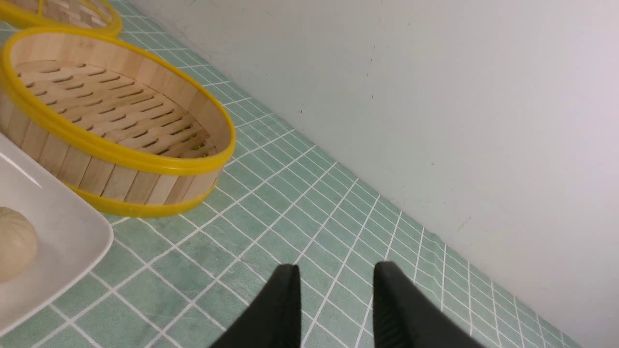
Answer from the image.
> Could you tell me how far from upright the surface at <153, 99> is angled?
88 deg
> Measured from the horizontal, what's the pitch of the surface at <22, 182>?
29 deg
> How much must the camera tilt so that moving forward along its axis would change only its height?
66 deg
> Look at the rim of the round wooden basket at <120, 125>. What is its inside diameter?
21 centimetres
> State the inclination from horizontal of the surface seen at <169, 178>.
88 deg
